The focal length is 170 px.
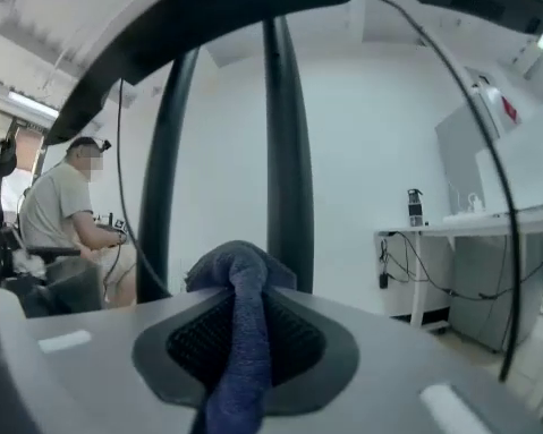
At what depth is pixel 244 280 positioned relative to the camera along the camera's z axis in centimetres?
9.8

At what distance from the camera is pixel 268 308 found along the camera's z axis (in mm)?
95

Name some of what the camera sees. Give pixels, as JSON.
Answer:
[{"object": "blue cloth", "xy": [243, 356]}]

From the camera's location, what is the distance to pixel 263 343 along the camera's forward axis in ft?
0.280

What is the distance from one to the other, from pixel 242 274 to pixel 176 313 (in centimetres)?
4.3

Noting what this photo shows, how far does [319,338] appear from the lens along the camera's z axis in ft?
0.197

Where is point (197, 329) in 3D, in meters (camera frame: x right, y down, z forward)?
(-0.031, 0.050, 0.065)

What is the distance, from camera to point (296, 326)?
74 mm

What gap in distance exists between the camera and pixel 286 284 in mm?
115

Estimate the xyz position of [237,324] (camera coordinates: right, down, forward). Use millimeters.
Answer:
(-18, 61, 88)

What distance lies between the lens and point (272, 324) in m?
0.091

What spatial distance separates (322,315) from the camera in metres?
0.071

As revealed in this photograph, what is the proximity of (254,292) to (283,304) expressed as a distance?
2.0 centimetres
